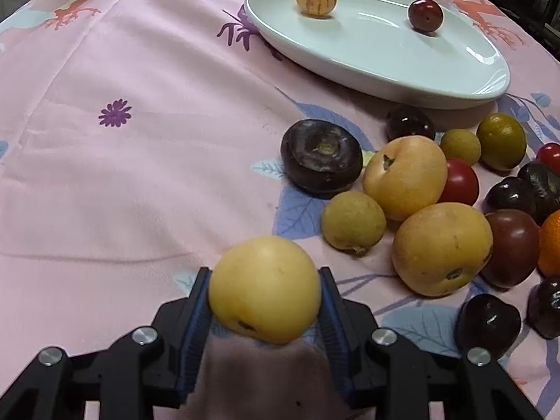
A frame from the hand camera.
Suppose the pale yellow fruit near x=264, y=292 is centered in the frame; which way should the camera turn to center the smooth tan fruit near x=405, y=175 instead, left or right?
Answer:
right
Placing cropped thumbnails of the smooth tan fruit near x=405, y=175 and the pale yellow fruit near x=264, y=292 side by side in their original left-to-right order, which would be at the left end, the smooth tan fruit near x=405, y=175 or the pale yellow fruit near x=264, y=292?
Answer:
the pale yellow fruit
